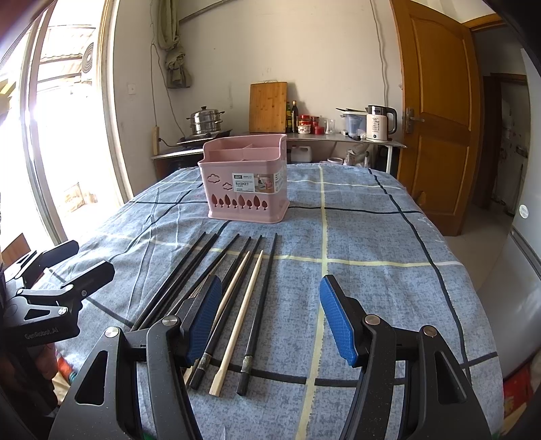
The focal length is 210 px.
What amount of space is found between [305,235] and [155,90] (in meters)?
1.746

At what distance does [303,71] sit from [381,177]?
1.335 m

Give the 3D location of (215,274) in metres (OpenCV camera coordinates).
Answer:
(-0.069, 0.060, 0.256)

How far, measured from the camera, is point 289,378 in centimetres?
13.7

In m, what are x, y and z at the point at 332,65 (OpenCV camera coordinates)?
(0.501, -1.275, 1.212)

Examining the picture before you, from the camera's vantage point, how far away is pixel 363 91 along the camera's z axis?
4.152 ft

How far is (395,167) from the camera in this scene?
1235 millimetres

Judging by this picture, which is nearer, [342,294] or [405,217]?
[342,294]

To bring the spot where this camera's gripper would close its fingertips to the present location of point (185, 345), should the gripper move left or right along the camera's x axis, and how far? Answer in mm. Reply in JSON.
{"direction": "left", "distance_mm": 32}

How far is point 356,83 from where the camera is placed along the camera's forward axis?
124.9cm

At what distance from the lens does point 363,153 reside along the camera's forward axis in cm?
140.9

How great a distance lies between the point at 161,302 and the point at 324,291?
198 mm

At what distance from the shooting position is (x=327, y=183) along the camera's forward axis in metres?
0.513

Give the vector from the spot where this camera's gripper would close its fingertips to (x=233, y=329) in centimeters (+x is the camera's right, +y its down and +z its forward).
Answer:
(-3.6, 6.3, 5.5)

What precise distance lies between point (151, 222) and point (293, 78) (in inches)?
62.25

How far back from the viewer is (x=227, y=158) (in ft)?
1.205

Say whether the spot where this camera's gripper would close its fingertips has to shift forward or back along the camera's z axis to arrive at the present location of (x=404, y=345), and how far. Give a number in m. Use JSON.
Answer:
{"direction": "back", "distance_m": 0.069}

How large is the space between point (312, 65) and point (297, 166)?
1269 mm

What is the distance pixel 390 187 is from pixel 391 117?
902 millimetres

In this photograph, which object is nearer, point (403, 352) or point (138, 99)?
point (403, 352)

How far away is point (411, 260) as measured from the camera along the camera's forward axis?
237 millimetres

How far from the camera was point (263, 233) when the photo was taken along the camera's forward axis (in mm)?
326

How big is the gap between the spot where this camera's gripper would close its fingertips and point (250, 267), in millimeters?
135

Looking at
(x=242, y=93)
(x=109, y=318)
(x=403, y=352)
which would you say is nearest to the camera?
(x=403, y=352)

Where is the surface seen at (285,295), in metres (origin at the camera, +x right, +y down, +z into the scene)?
(0.018, 0.074, 0.217)

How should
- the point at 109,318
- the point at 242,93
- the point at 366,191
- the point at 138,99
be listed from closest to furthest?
the point at 109,318 < the point at 366,191 < the point at 138,99 < the point at 242,93

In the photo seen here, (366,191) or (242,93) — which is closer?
(366,191)
